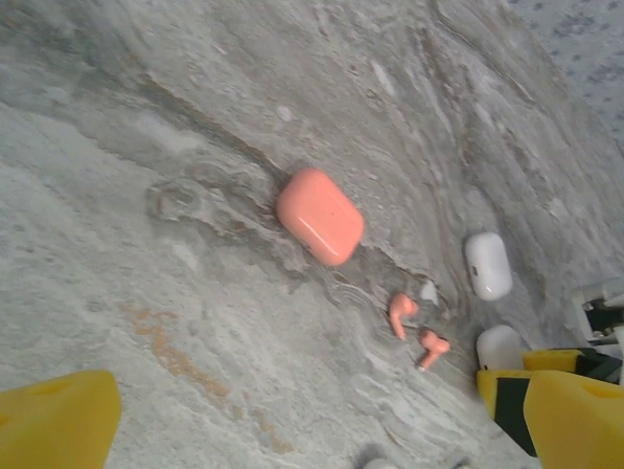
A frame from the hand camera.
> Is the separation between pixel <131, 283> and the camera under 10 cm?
Nope
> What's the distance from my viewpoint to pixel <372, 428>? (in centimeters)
27.1 cm
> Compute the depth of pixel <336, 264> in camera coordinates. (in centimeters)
25.9 cm
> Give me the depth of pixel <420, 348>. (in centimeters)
31.2 cm
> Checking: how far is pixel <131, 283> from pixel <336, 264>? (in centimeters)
12.0 cm
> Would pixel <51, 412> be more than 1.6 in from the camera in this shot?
Yep
